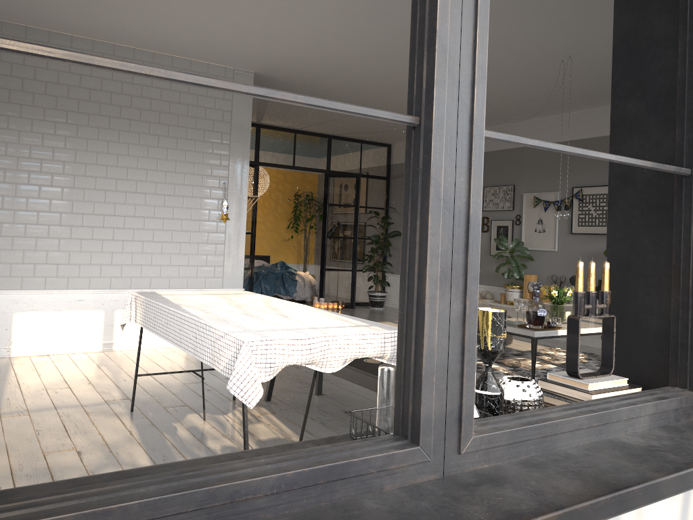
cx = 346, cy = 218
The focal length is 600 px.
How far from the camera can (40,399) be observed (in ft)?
13.5

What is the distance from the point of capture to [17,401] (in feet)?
13.2

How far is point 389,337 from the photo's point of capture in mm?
2699

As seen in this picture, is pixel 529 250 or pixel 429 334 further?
pixel 529 250

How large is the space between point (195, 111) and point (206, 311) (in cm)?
367

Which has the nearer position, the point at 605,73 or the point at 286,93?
the point at 286,93

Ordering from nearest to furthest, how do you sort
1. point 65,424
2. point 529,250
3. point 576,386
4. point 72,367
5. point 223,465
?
1. point 223,465
2. point 576,386
3. point 65,424
4. point 72,367
5. point 529,250

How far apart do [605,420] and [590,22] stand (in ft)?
14.0

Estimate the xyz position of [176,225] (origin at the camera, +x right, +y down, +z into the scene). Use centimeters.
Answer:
(-176, 6, 618)

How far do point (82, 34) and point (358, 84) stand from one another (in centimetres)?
297

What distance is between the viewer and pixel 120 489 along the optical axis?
2.50ft

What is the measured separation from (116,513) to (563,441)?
33.4 inches

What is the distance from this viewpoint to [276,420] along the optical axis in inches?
152

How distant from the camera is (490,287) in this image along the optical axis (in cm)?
888

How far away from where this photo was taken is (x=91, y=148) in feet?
18.8

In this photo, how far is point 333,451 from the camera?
933mm

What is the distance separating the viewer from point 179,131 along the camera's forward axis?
6.20 metres

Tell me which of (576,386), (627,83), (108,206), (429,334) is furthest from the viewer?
(108,206)

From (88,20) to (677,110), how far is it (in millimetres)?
5053

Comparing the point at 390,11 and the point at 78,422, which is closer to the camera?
the point at 78,422

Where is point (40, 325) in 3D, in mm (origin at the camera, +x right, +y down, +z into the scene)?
(-2821, 979, 5517)

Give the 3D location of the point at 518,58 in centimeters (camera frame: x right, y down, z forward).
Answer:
(165, -154, 575)

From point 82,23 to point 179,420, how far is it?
11.9 feet
